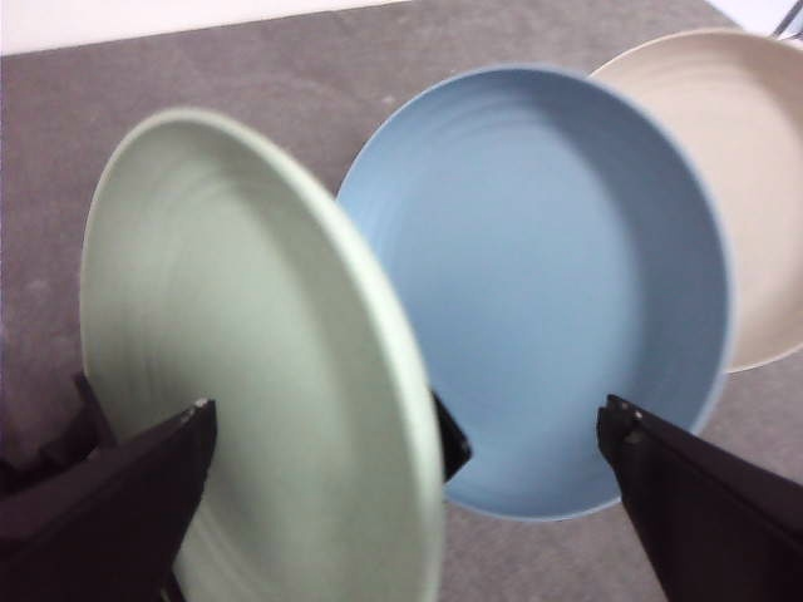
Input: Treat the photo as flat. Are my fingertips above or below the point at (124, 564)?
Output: above
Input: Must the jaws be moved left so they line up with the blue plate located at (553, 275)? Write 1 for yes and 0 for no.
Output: 0
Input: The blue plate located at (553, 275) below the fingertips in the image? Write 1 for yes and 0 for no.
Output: 0
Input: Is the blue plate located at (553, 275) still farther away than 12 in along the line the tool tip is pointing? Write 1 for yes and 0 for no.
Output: 0
